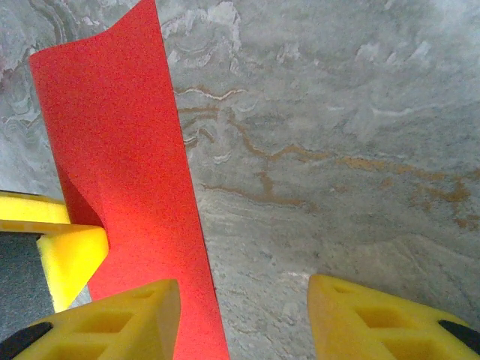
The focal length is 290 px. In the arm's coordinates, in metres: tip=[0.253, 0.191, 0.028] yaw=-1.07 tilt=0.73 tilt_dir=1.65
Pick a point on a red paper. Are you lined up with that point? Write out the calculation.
Red paper: at (103, 85)
Spot straight below the gripper: (270, 273)
Gap right in the image: about -0.093 m
Gap up in the image: about 0.074 m
Image right, in the arm's axes = (cos(yaw), sin(yaw)) = (cos(-1.07), sin(-1.07)) = (0.480, -0.877)
Image up, in the arm's axes = (-sin(yaw), cos(yaw)) = (0.877, 0.480)
Move = gap right * image right + gap up * image up = -0.093 * (0.480, -0.877) + 0.074 * (0.877, 0.480) = (0.020, 0.117) m
Target = tip + move = (0.253, 0.191) + (0.020, 0.117) = (0.273, 0.308) m
Length of the move = sqrt(0.020^2 + 0.117^2) = 0.119 m
Lined up (within 0.02 m)? 0.119 >= 0.02, so no
